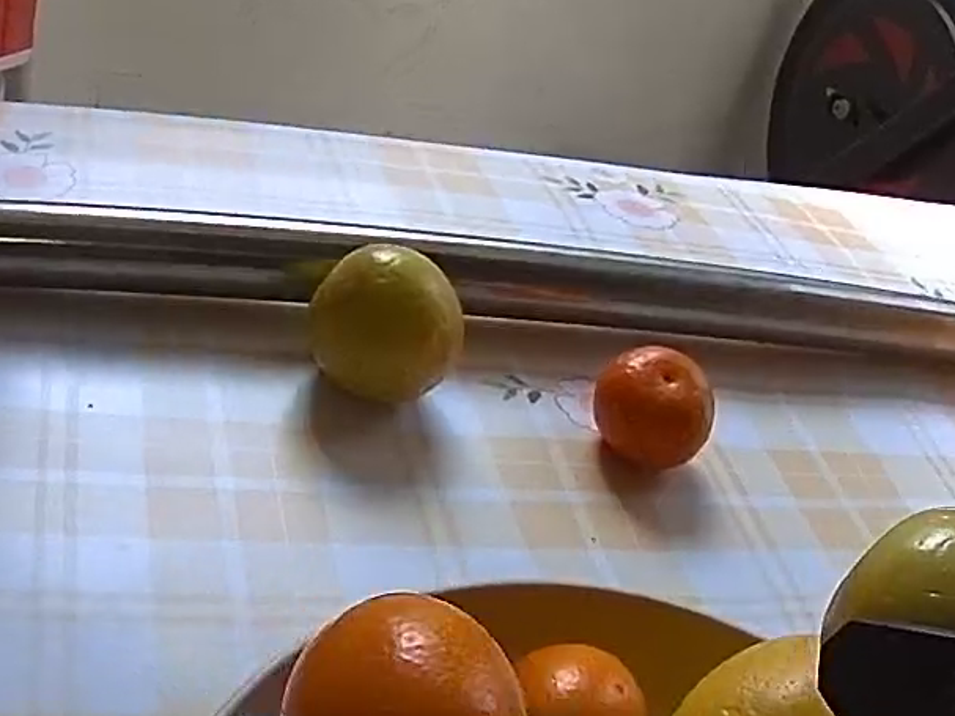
**Which way would a fan aimed from the small orange at pixel [589, 693] at the yellow-green fruit at pixel [387, 317] push the air, right or left as seen by the camera?**
left

**Which side of the yellow-green fruit at pixel [387, 317], right or left in the camera view, faces away from the small orange at pixel [589, 693]?**
left

**Measuring in pixels up from the bottom edge of the photo, is the yellow-green fruit at pixel [387, 317] at a lesser height than the small orange at pixel [589, 693]?**
no

